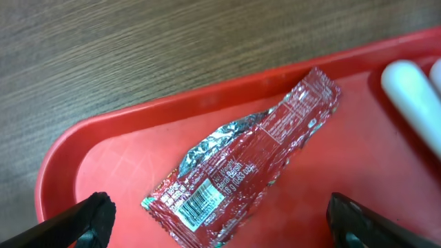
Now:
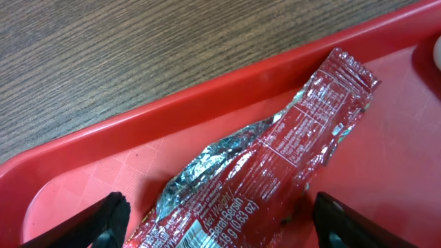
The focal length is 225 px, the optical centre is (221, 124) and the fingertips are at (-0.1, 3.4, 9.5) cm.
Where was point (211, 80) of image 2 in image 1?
[227, 81]
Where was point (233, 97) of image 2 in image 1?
[241, 94]
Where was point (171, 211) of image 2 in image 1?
[189, 171]
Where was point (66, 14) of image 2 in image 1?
[122, 21]
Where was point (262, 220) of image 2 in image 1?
[255, 179]
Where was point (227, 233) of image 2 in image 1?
[228, 187]
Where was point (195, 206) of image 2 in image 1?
[207, 168]
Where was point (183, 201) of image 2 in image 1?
[199, 164]
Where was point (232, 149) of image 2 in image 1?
[237, 130]
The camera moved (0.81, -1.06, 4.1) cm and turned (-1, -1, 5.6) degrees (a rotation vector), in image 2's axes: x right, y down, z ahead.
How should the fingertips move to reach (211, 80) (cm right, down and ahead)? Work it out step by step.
Same point in image 1: (227, 81)
Lens distortion: small
Without the rotation = (227, 81) rotated by (1, 1, -5.6) degrees = (227, 76)
Shift in x = 227 - 211 = 16 px
Pixels from centre = 227 - 221 = 6 px
Depth = (focal length * move right - pixels from centre * move ahead) / shift = (225 * 0.81 - 6 * 4.1) / 16 = (182.25 - 24.6) / 16 = 157.65 / 16 = 9.9 cm
Right of the camera = (x - centre x) * depth / focal length = (211 - 221) * 9.9 / 225 = -0.4 cm
Down from the camera = (y - centre y) * depth / focal length = (80 - 124) * 9.9 / 225 = -1.9 cm
From the fingertips = (right, down, depth) - fingertips = (-0.4, -1.9, 9.9) - (-0.1, 3.4, 9.5) = (-0.3, -5.3, 0.4) cm
Would closing now pinch that exact spot? no
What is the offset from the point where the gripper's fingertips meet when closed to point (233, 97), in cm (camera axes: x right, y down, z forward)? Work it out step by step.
Same point in image 1: (241, 94)
Lens distortion: small
Without the rotation = (241, 94) rotated by (1, 1, -5.6) degrees = (242, 88)
Shift in x = 242 - 233 = 9 px, too small to triangulate
Depth ≈ 9.6 cm
Right of the camera = (x - centre x) * depth / focal length = (233 - 221) * 9.6 / 225 = 0.5 cm
Down from the camera = (y - centre y) * depth / focal length = (97 - 124) * 9.6 / 225 = -1.2 cm
From the fingertips = (right, down, depth) - fingertips = (0.5, -1.2, 9.6) - (-0.1, 3.4, 9.5) = (0.6, -4.6, 0.1) cm
Would closing now pinch that exact spot? no
